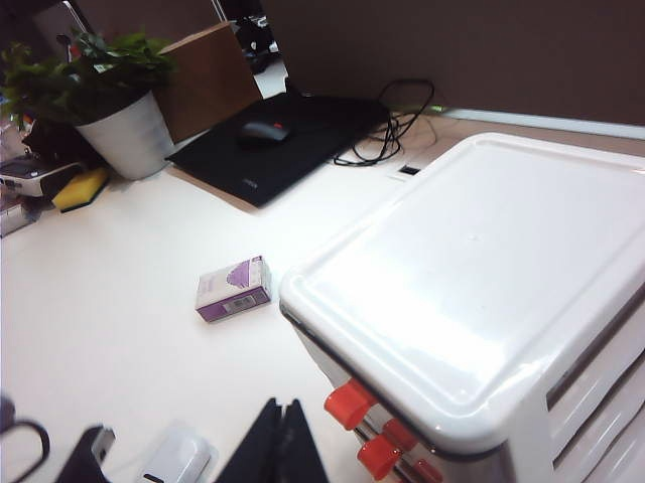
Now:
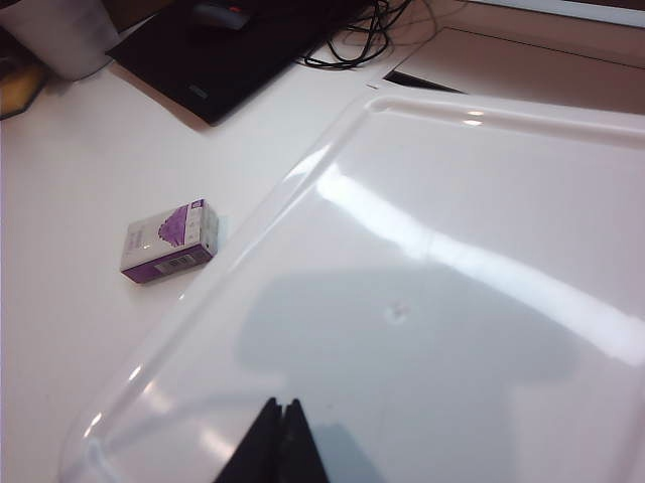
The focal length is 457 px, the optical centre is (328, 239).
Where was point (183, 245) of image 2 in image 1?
[248, 286]
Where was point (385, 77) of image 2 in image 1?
[400, 170]
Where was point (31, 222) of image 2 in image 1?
[104, 285]
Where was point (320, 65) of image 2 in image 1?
[347, 164]
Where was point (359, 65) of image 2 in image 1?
[378, 163]
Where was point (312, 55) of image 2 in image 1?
[340, 157]
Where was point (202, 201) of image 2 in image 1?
[260, 257]
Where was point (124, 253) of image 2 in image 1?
[198, 295]
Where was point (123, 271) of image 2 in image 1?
[198, 309]
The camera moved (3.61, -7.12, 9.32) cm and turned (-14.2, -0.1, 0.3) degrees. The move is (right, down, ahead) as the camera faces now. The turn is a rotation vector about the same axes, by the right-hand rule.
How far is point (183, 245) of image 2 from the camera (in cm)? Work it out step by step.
Same point in image 1: (248, 286)
Lens distortion: small
Corrected for the turn = (248, 286) rotated by (14.2, 0.1, -0.3) degrees = (248, 173)
Shift in y = 173 - 245 = -72 px
Pixels from centre = 173 - 239 = -66 px
Depth = (focal length * move down - pixels from centre * move ahead) / shift = (457 * (-7.12) - (-66) * 9.32) / (-72) = (-3253.84 - (-615.12)) / (-72) = -2638.72 / (-72) = 36.6 cm
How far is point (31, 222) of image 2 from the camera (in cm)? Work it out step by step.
Same point in image 1: (104, 285)
Lens distortion: small
Corrected for the turn = (104, 285) rotated by (14.2, 0.1, -0.3) degrees = (104, 172)
Shift in x = 104 - 31 = 73 px
Pixels from centre = 104 - 328 = -224 px
Depth = (focal length * move right - pixels from centre * move ahead) / shift = (457 * 3.61 - (-224) * 9.32) / 73 = (1649.77 - (-2087.68)) / 73 = 3737.45 / 73 = 51.2 cm
